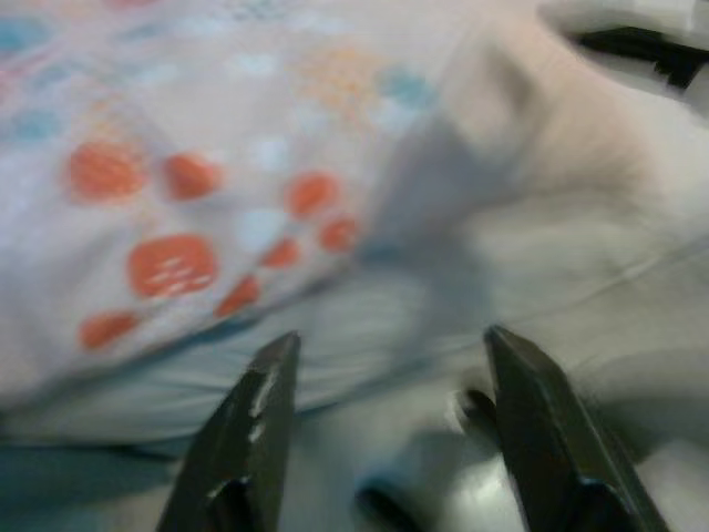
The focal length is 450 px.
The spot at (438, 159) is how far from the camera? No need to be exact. 302 mm.
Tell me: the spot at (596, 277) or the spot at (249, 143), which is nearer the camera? The spot at (249, 143).
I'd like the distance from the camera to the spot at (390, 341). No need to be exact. 410 mm.
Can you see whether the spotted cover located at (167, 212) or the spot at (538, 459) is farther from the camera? The spotted cover located at (167, 212).
